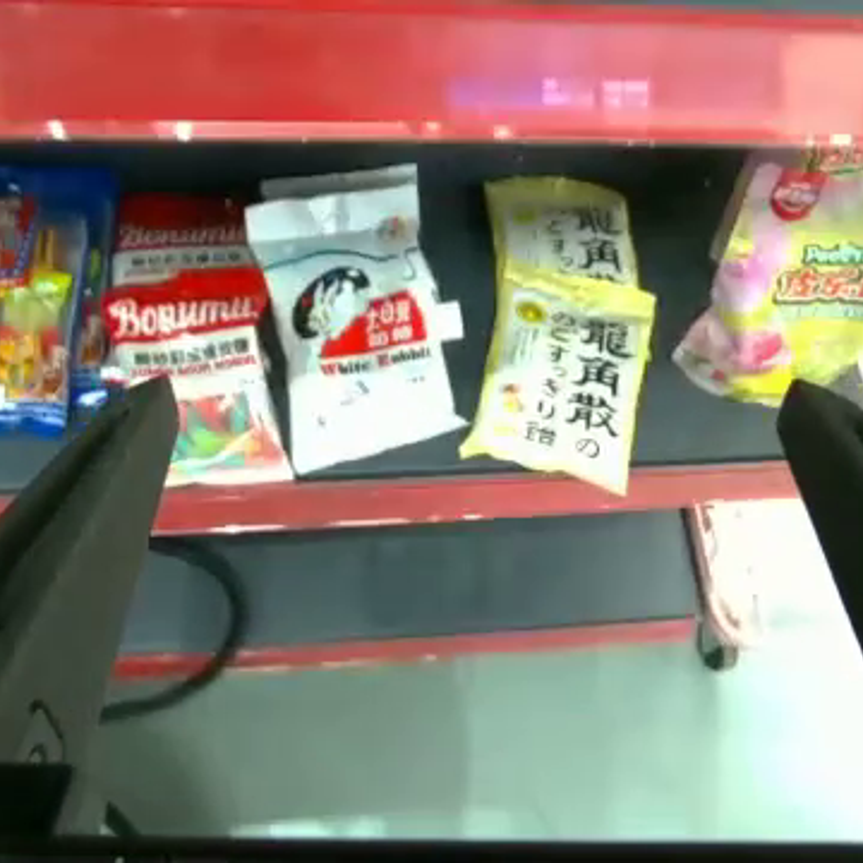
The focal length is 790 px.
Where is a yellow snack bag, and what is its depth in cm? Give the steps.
Pixel: (569, 355)
Endpoints: (491, 359), (638, 393)
Span in the image = sqrt((638 - 491)^2 + (393 - 359)^2) = 151 px
Actual span ≈ 12.2 cm
Depth = focal length * actual span / span in the image = 790 * 12.2 / 151 = 63.8 cm
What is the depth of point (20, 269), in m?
0.600
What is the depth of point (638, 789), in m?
0.994
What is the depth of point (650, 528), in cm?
104.4
